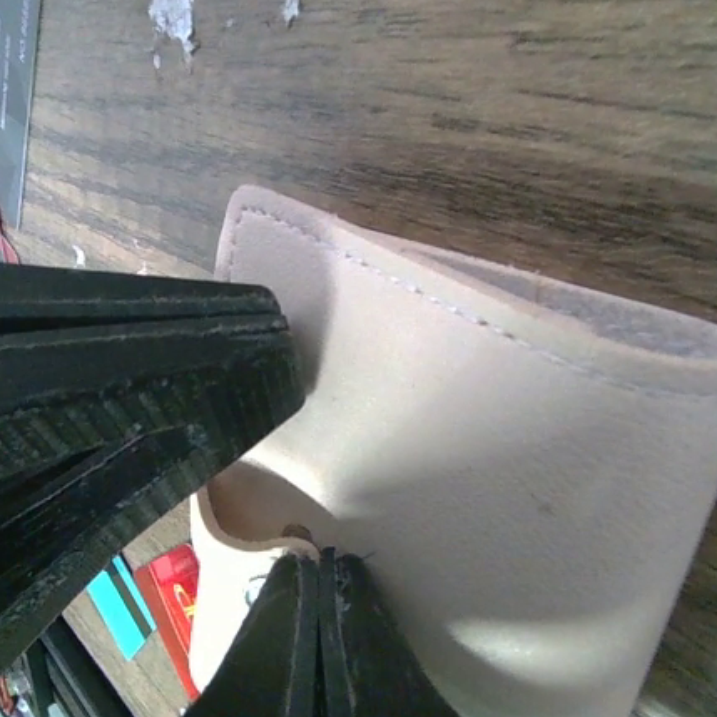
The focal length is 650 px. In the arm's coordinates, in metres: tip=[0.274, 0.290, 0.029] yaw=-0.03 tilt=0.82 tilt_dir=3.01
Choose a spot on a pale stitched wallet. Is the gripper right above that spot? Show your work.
Pale stitched wallet: at (513, 437)
Spot straight below the gripper: (404, 537)
Error right in the picture ≈ 0.026 m
Error up in the picture ≈ 0.034 m
Picture right, in the arm's axes = (cos(yaw), sin(yaw)) = (cos(-0.03), sin(-0.03)) = (1.000, -0.030)
Picture up, in the arm's axes = (-sin(yaw), cos(yaw)) = (0.030, 1.000)
Move = error right × picture right + error up × picture up = 0.026 × (1.000, -0.030) + 0.034 × (0.030, 1.000) = (0.027, 0.033) m
New position = tip + move = (0.274, 0.290) + (0.027, 0.033) = (0.301, 0.323) m
Length of the move = √(0.027² + 0.033²) = 0.043 m
Lined up (within 0.02 m)? 0.043 ≥ 0.02, so no
